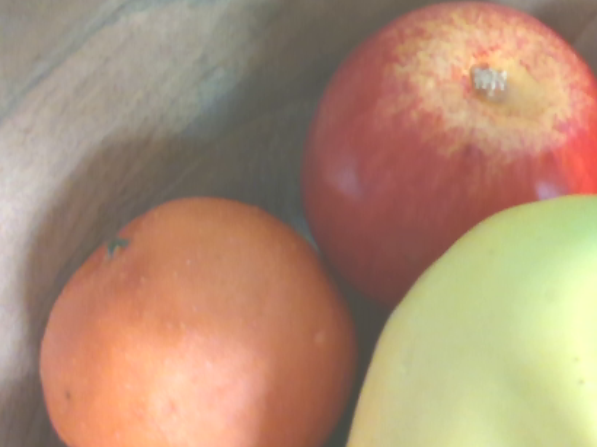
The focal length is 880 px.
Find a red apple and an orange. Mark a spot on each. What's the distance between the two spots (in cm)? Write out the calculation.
Red apple: pixel (453, 139), depth ≈ 19.5 cm
Orange: pixel (200, 341), depth ≈ 19.1 cm
Difference in the image plane ≈ 7.0 cm
Depth difference = 19.5 − 19.1 = 0.4 cm
Straight-line distance = √(difference in the image plane² + depth difference²) = √(7.0² + 0.4²) = 7.0 cm
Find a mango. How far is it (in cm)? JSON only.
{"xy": [533, 351], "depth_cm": 15.0}
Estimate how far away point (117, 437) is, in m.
0.192
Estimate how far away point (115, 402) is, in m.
0.191
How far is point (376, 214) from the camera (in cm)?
20.1
